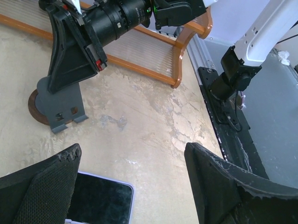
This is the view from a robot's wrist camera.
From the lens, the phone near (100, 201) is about 31.6 centimetres away.
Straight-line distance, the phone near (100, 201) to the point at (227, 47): 72.5 centimetres.
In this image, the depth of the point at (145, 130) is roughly 43.4 centimetres.
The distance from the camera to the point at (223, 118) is 53.9 centimetres.
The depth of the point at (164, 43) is 62.5 centimetres.
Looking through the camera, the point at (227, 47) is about 78.5 centimetres away.
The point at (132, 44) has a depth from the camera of 55.6 centimetres.
